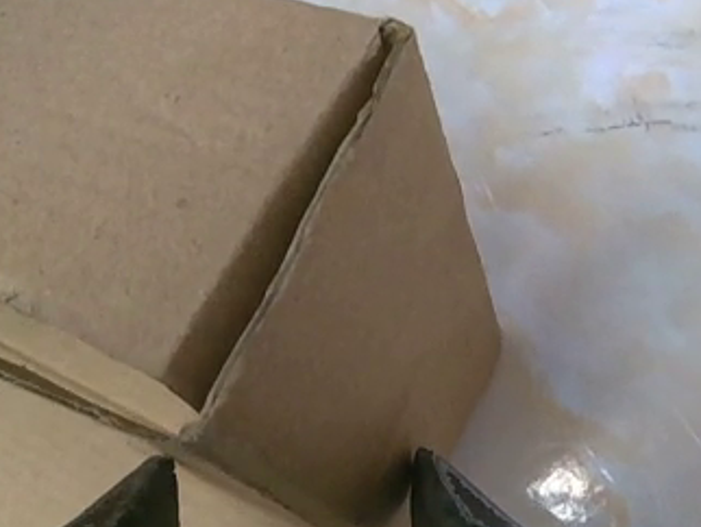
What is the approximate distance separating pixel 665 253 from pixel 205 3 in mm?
105

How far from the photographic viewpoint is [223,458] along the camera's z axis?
0.313 ft

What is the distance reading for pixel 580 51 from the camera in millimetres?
190

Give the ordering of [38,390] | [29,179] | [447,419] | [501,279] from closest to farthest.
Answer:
[29,179]
[447,419]
[501,279]
[38,390]

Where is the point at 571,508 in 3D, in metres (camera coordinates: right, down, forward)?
(0.042, 0.047, 0.160)

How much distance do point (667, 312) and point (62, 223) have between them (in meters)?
0.117

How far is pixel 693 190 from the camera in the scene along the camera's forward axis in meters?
0.172

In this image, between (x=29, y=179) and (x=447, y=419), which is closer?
(x=29, y=179)

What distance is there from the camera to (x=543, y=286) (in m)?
0.176

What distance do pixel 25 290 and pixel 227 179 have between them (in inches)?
1.02

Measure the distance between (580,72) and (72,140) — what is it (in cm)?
12.1

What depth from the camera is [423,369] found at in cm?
13.7

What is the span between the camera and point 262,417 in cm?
9.7

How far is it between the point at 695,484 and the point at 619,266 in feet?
0.146

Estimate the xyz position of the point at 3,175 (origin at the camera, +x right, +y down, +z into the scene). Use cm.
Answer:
(-4.2, -1.1, 10.4)

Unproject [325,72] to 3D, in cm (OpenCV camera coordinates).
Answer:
(-0.3, -2.1, 9.7)

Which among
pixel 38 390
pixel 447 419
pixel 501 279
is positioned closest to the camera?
pixel 447 419

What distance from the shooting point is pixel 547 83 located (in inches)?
7.49

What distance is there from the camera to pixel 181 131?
3.88 inches

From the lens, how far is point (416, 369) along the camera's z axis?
0.135 meters

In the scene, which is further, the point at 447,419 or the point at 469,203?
the point at 469,203

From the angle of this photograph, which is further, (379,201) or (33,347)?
(33,347)
